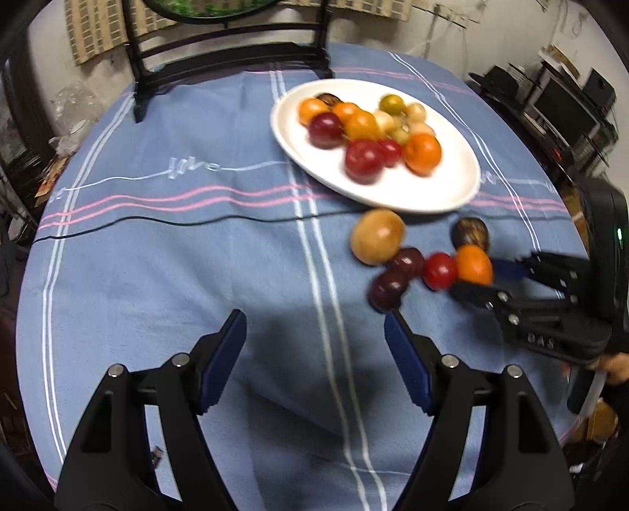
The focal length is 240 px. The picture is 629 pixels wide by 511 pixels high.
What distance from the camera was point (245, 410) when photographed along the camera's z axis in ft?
0.435

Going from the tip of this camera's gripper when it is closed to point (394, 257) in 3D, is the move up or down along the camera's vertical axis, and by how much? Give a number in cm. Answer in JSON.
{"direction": "up", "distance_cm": 2.8}

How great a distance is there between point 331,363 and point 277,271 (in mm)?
81

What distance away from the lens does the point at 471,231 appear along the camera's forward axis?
0.199m

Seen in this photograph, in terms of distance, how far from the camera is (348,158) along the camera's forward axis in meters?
0.209

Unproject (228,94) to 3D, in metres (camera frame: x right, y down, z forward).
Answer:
(-0.134, -0.241, 0.304)

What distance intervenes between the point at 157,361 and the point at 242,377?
2.72 inches

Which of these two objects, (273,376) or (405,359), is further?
(273,376)

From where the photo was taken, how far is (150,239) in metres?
0.181

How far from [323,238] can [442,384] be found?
0.505ft

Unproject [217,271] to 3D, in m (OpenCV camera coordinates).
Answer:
(-0.076, 0.017, 0.179)

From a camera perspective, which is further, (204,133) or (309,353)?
(204,133)

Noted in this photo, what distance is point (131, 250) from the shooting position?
0.570ft

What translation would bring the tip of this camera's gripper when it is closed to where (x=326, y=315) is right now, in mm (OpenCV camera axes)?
(9, 15, 44)

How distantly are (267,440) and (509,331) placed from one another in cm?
17.4

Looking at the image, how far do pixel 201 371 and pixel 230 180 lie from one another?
19.3 cm

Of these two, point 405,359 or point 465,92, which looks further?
point 465,92

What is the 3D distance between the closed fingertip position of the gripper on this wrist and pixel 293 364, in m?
0.053

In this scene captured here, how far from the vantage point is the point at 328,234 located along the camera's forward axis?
0.206 m

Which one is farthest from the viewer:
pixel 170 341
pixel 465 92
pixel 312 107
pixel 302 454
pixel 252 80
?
pixel 465 92

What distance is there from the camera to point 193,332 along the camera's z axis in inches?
6.08

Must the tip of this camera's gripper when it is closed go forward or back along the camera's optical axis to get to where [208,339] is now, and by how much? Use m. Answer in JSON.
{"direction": "back", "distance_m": 0.045}

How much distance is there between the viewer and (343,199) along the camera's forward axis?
0.219 m

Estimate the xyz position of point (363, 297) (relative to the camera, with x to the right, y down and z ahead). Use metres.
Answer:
(0.038, 0.038, 0.184)

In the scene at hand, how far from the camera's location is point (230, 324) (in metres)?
0.098

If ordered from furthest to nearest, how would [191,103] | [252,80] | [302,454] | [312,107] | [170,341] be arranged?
[252,80] > [191,103] > [312,107] > [170,341] > [302,454]

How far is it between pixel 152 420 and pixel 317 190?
246mm
